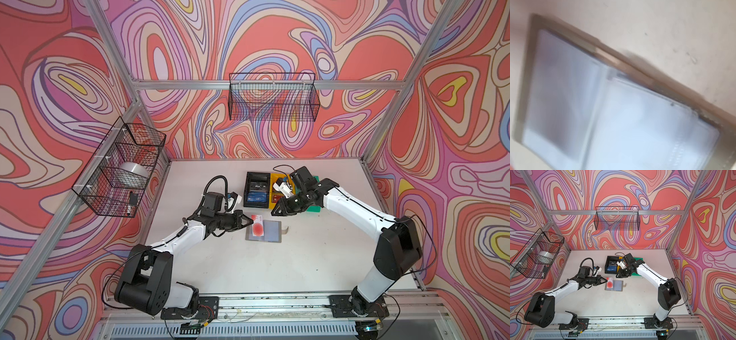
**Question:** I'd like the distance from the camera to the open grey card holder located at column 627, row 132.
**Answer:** Its depth is about 136 mm.

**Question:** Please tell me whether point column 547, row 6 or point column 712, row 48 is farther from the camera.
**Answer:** Looks like point column 547, row 6.

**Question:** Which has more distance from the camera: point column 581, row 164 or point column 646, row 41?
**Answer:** Point column 581, row 164, I'd say.

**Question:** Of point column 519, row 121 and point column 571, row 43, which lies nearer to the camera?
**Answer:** Point column 571, row 43 sits closer.

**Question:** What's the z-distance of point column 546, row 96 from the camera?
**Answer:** Its depth is about 171 mm.

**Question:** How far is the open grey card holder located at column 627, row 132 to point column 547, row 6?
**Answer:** Estimated: 98 mm.

